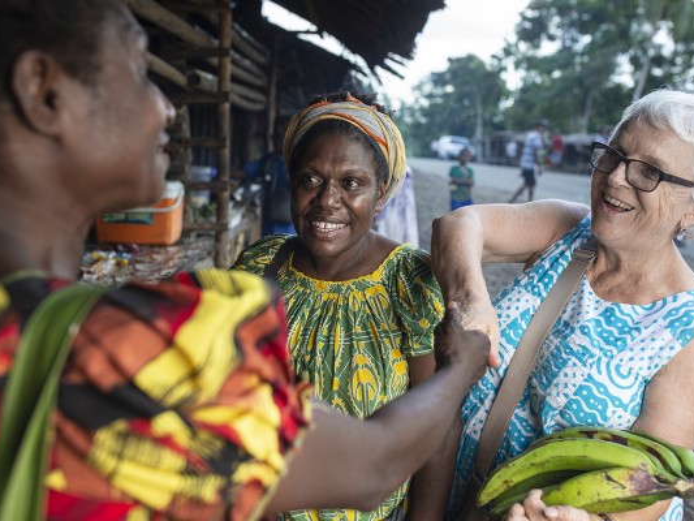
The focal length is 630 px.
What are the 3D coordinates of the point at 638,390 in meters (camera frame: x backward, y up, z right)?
(-1.72, -0.36, 0.81)

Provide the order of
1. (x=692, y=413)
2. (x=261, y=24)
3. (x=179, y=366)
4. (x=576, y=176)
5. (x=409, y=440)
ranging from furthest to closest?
(x=576, y=176) → (x=261, y=24) → (x=692, y=413) → (x=409, y=440) → (x=179, y=366)

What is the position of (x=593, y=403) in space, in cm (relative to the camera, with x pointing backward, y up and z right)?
(-173, -40, 68)

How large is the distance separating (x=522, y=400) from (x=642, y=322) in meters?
0.42

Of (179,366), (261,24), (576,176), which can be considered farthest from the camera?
(576,176)

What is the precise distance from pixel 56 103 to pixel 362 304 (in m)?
1.22

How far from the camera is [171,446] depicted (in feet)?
2.63

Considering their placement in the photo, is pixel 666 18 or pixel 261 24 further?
pixel 666 18

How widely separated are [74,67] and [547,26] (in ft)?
151

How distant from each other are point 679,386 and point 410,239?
4.50m

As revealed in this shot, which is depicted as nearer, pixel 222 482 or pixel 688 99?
pixel 222 482

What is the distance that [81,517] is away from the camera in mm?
800

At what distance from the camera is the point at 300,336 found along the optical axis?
6.35 ft

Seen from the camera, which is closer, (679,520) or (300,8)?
(679,520)

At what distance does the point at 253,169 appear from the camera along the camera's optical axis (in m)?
7.39

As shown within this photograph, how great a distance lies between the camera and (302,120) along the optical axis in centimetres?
208

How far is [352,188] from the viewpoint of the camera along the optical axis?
2.04m

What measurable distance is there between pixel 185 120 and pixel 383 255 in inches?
175

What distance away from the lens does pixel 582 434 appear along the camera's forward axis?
5.26 ft

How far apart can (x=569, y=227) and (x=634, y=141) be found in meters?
0.37

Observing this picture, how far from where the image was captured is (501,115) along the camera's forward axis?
147 feet

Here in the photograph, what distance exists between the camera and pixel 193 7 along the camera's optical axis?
497 cm

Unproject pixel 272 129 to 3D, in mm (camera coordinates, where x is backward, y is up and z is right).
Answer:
(-9885, 2046, -1159)
